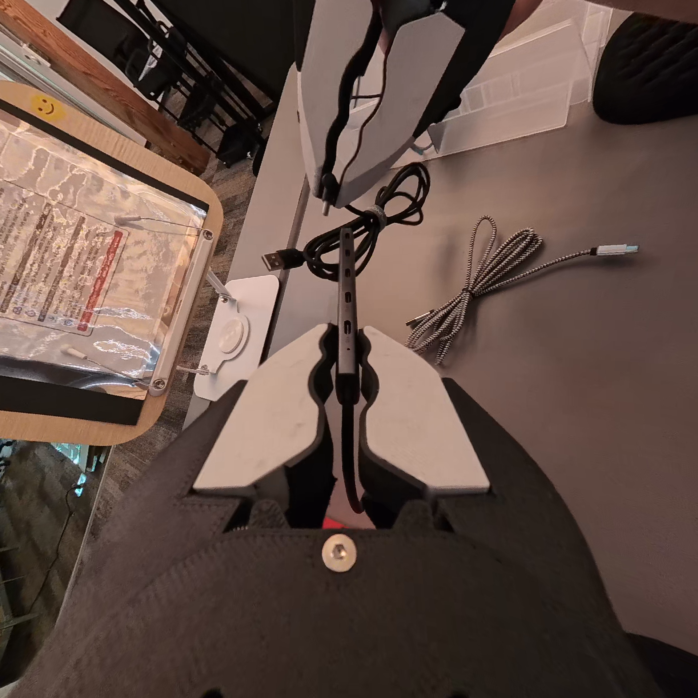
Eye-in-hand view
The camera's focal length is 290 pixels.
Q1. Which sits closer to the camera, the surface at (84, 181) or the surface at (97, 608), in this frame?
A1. the surface at (97, 608)

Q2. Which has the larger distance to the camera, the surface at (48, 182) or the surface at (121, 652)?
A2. the surface at (48, 182)

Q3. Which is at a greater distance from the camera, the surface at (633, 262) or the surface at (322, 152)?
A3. the surface at (633, 262)

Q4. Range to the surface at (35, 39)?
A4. approx. 1794 mm

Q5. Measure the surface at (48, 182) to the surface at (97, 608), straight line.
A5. approx. 422 mm

